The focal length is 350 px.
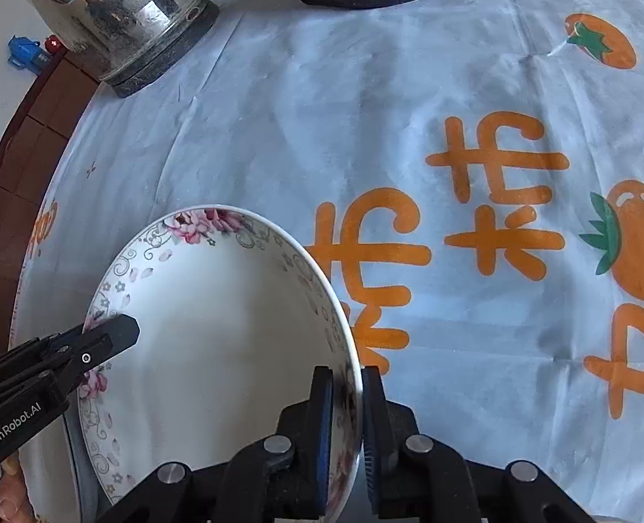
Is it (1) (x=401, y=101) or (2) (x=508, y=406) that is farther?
(1) (x=401, y=101)

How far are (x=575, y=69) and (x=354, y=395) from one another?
8.17 inches

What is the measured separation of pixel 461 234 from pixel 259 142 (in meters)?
0.13

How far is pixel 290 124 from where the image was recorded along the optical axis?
190mm

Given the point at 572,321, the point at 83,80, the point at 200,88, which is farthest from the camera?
the point at 83,80

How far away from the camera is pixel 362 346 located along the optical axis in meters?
0.14

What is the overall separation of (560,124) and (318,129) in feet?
0.42

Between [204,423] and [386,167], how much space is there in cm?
15.5

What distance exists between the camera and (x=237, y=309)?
6.25 inches

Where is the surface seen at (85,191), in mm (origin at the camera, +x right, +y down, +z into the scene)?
(-237, -74, 281)

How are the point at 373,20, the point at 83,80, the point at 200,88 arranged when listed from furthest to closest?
the point at 83,80 → the point at 200,88 → the point at 373,20

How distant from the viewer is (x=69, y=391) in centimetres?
12.0

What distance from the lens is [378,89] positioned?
0.17m

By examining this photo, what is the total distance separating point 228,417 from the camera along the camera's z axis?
15.0 centimetres

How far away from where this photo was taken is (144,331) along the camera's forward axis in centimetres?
17.7

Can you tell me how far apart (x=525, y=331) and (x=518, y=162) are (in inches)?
2.98

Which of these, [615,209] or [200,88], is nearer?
[615,209]

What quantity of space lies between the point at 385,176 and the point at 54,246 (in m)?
0.34

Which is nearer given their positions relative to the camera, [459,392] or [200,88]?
[459,392]

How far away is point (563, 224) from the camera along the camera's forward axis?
0.386ft

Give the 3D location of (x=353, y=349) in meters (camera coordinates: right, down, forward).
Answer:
(0.010, 0.028, 0.108)

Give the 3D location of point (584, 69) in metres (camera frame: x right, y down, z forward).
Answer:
(0.147, -0.116, 0.132)

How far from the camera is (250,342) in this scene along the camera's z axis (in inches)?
6.05
